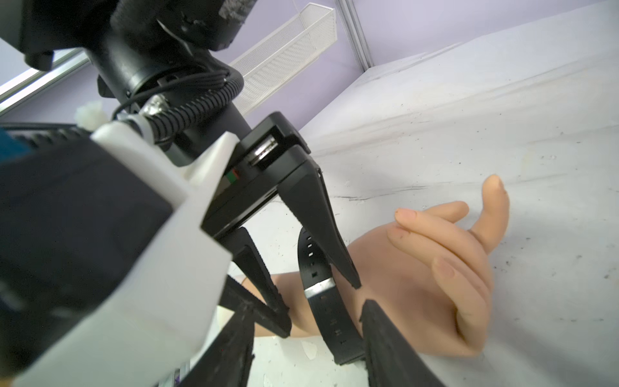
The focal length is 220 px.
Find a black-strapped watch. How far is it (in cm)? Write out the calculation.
Position in the image: (338, 331)
Opposite edges: (309, 303), (337, 291)
Size in the image = √((337 - 309)² + (303 - 291)²) = 30 px
True size ≈ 2.0 cm
Depth = focal length · true size / size in the image = 220 · 2.0 / 30 = 14.7 cm
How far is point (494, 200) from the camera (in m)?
0.135
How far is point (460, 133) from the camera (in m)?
0.277
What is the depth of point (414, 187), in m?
0.255
